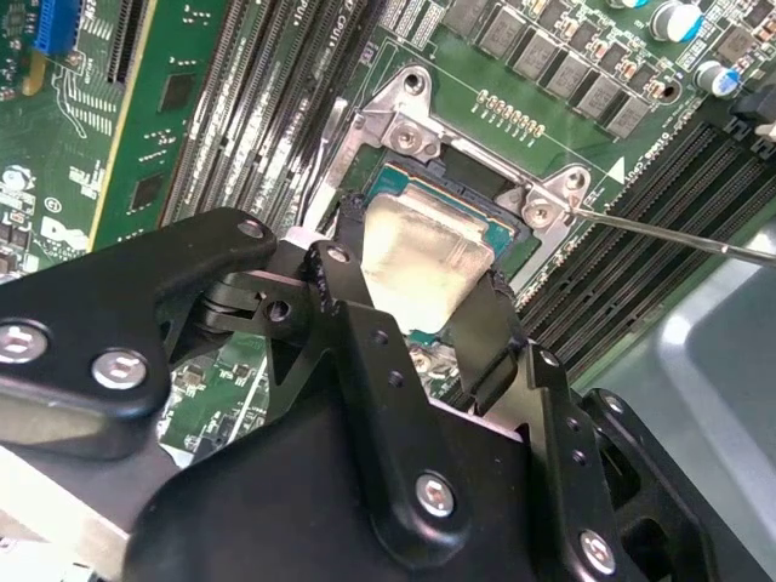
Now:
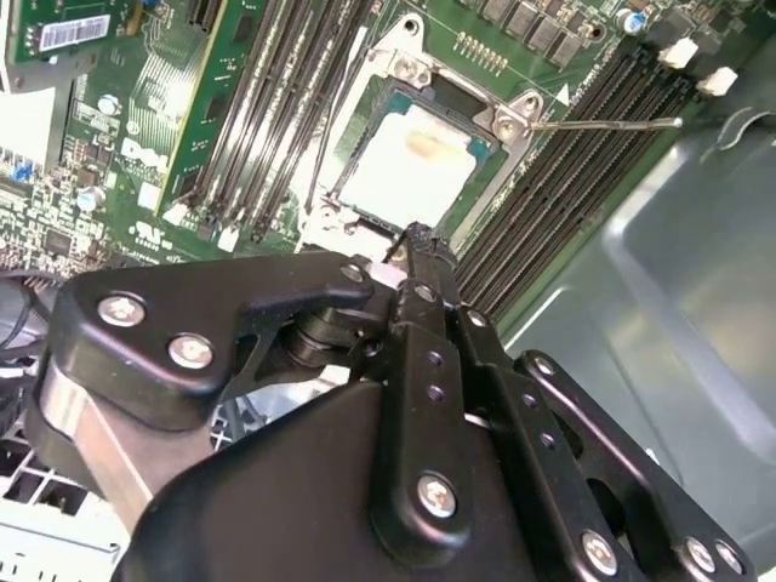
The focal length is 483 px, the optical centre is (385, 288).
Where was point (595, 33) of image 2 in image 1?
[667, 92]
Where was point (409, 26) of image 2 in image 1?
[411, 81]
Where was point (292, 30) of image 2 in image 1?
[252, 87]
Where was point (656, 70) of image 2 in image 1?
[754, 148]
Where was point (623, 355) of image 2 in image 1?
hidden
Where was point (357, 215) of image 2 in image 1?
hidden
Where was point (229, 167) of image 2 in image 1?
hidden
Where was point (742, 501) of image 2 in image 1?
out of view
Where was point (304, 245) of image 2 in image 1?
hidden
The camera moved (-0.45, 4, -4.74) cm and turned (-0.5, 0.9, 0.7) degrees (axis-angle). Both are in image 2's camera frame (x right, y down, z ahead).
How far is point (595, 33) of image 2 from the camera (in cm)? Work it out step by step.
In image 1: (667, 92)
Lens distortion: small
Corrected for the turn = (667, 92) rotated by (0.5, -0.9, -0.7) degrees = (655, 85)
Parallax in x = 655 - 595 = 60 px
Pixels from centre = 655 - 385 = 270 px
Depth = (focal length × move right - pixels from centre × move ahead) / parallax = (483 × (-0.45) - 270 × (-4.74)) / 60 = (-217.35 - (-1279.8)) / 60 = 1062.45 / 60 = 17.7 cm
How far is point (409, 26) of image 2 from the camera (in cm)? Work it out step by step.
In image 1: (411, 81)
Lens distortion: small
Corrected for the turn = (411, 81) rotated by (0.5, -0.9, -0.7) degrees = (401, 76)
Parallax in y = 76 - 26 = 50 px
Pixels from centre = 76 - 288 = -212 px
Depth = (focal length × move down - pixels from centre × move ahead) / parallax = (483 × 4 - (-212) × (-4.74)) / 50 = (1932 - 1004.88) / 50 = 927.12 / 50 = 18.5 cm
